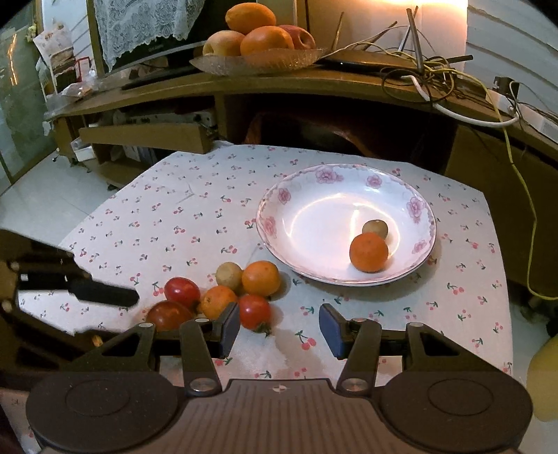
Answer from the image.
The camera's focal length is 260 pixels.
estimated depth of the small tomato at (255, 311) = 19.3 cm
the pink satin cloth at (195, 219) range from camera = no pink satin cloth in view
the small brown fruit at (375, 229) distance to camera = 23.7 cm
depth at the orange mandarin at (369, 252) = 21.1 cm
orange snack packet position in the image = no orange snack packet in view
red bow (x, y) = no red bow visible
